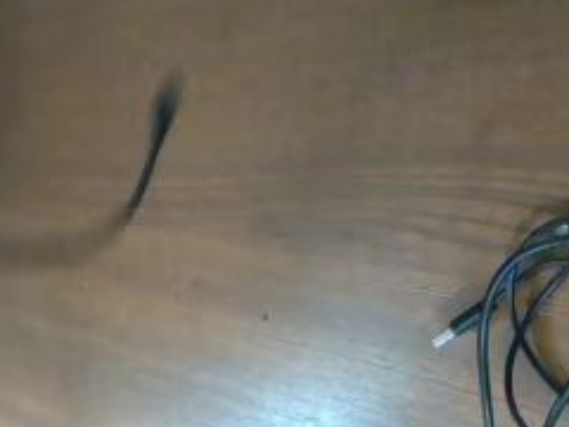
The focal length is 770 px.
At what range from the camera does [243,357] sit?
48.2 centimetres

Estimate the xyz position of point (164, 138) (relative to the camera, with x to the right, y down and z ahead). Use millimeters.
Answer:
(-80, -50, 539)

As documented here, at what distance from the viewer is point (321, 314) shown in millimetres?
431

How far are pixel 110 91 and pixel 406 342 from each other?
1.047ft

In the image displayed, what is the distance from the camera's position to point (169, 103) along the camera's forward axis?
53.3 cm

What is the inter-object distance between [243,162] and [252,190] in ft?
0.063

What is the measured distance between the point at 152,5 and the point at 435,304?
0.988 feet

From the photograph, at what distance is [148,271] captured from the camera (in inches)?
21.99

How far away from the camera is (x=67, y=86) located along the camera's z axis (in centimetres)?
63.5

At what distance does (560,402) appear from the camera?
1.033 ft

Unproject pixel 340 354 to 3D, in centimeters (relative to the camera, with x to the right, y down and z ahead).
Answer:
(3.1, 7.8, 42.0)

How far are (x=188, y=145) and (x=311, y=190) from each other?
0.119 m

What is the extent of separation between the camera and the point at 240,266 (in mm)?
482

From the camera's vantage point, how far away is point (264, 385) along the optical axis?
46.7 cm

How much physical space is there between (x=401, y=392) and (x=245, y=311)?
0.127 meters

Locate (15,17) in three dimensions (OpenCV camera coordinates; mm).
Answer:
(-232, -169, 698)

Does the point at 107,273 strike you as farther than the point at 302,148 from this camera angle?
Yes

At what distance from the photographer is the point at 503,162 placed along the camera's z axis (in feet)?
1.126

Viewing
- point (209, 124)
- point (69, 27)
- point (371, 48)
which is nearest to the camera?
point (371, 48)

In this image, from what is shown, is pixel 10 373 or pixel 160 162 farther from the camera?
pixel 10 373

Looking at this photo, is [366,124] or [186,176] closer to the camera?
[366,124]

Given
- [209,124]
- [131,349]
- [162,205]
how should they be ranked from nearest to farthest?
[209,124] → [162,205] → [131,349]

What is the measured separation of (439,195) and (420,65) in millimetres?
65
